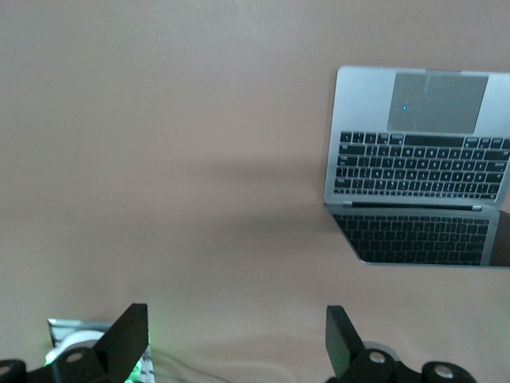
<question>Report the distance the laptop at (413, 159) lies ahead of the fingertips along the gripper's heading.</question>
<answer>32.9 cm</answer>
<question>Looking through the wrist camera, do I go up or down to face the laptop at (413, 159) head-on?</question>
<answer>Up</answer>
<question>Looking at this frame, should the TCP go left to align with the laptop at (413, 159)? Yes or no?</question>
<answer>No</answer>
